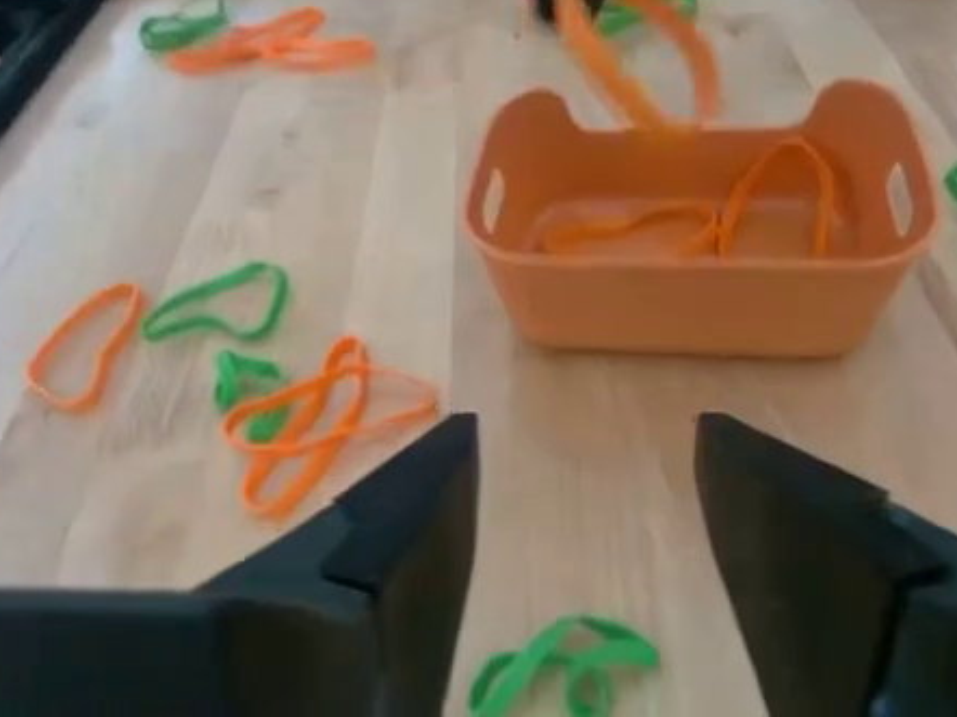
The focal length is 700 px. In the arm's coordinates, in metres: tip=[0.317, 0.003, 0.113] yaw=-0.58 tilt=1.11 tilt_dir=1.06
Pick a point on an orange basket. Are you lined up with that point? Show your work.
Orange basket: at (765, 302)
Going straight down, the gripper lands at: (621, 690)
Error right in the picture ≈ 0.057 m
Error up in the picture ≈ 0.101 m
Picture right, in the arm's axes = (cos(yaw), sin(yaw)) = (cos(-0.58), sin(-0.58)) = (0.836, -0.548)
Picture up, in the arm's axes = (-sin(yaw), cos(yaw)) = (0.548, 0.836)
Move = error right · picture right + error up · picture up = 0.057 · (0.836, -0.548) + 0.101 · (0.548, 0.836) = (0.103, 0.053) m
Goal = tip + move = (0.317, 0.003) + (0.103, 0.053) = (0.420, 0.056) m
Length of the move = √(0.103² + 0.053²) = 0.116 m
Lined up (within 0.02 m)? 0.116 ≥ 0.02, so no
